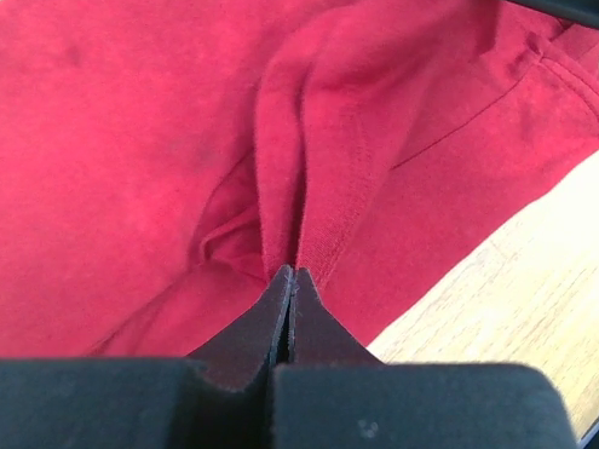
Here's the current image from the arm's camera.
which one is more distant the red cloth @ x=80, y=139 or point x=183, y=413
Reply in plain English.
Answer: The more distant is the red cloth @ x=80, y=139.
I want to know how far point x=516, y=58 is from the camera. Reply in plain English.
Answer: Around 11 inches.
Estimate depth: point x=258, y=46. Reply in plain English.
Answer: About 9 inches from the camera.
